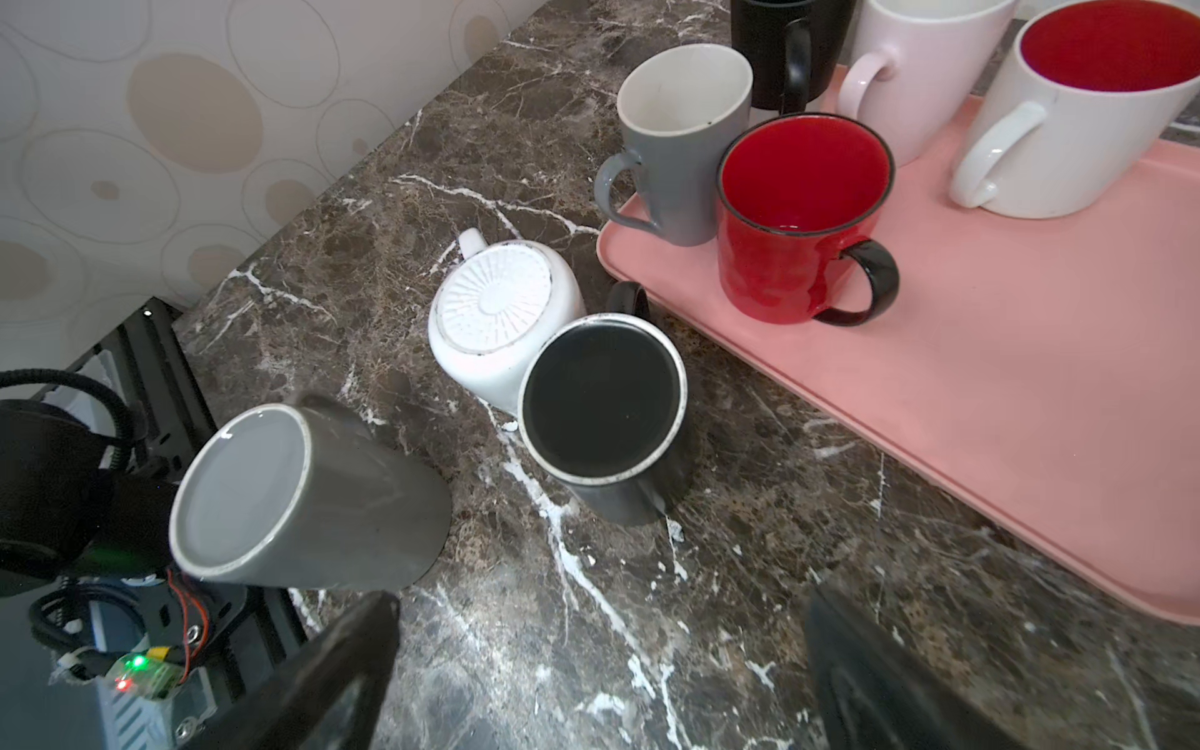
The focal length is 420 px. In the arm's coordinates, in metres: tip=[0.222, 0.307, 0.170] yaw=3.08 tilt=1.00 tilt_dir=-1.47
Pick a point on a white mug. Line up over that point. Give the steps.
White mug: at (506, 300)
Spot straight below the gripper: (667, 623)
Gap right in the picture ≈ -0.071 m
Gap up in the picture ≈ 0.148 m
Picture right, in the arm's axes = (cos(yaw), sin(yaw)) = (cos(3.08), sin(3.08)) = (-0.998, 0.062)
Picture up, in the arm's axes = (-sin(yaw), cos(yaw)) = (-0.062, -0.998)
Move = gap right × picture right + gap up × picture up = -0.071 × (-0.998, 0.062) + 0.148 × (-0.062, -0.998) = (0.062, -0.152) m
Target = tip + move = (0.222, 0.307) + (0.062, -0.152) = (0.284, 0.155) m
Length of the move = √(0.062² + (-0.152)²) = 0.164 m
Lined up before moving (within 0.02 m)? 0.164 ≥ 0.02, so no
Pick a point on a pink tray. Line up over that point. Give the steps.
Pink tray: at (1022, 376)
Spot straight below the gripper: (667, 623)
Gap right in the picture ≈ 0.208 m
Gap up in the picture ≈ 0.116 m
Picture right, in the arm's axes = (cos(yaw), sin(yaw)) = (cos(3.08), sin(3.08)) = (-0.998, 0.062)
Picture up, in the arm's axes = (-sin(yaw), cos(yaw)) = (-0.062, -0.998)
Move = gap right × picture right + gap up × picture up = 0.208 × (-0.998, 0.062) + 0.116 × (-0.062, -0.998) = (-0.215, -0.103) m
Target = tip + move = (0.222, 0.307) + (-0.215, -0.103) = (0.007, 0.204) m
Length of the move = √((-0.215)² + (-0.103)²) = 0.238 m
Lined up before moving (within 0.02 m)? 0.238 ≥ 0.02, so no
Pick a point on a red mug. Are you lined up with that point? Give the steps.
Red mug: at (806, 173)
Spot straight below the gripper: (667, 623)
Gap right in the picture ≈ 0.109 m
Gap up in the picture ≈ 0.230 m
Picture right, in the arm's axes = (cos(yaw), sin(yaw)) = (cos(3.08), sin(3.08)) = (-0.998, 0.062)
Picture up, in the arm's axes = (-sin(yaw), cos(yaw)) = (-0.062, -0.998)
Move = gap right × picture right + gap up × picture up = 0.109 × (-0.998, 0.062) + 0.230 × (-0.062, -0.998) = (-0.123, -0.223) m
Target = tip + move = (0.222, 0.307) + (-0.123, -0.223) = (0.099, 0.084) m
Length of the move = √((-0.123)² + (-0.223)²) = 0.255 m
Lined up (within 0.02 m)? 0.255 ≥ 0.02, so no
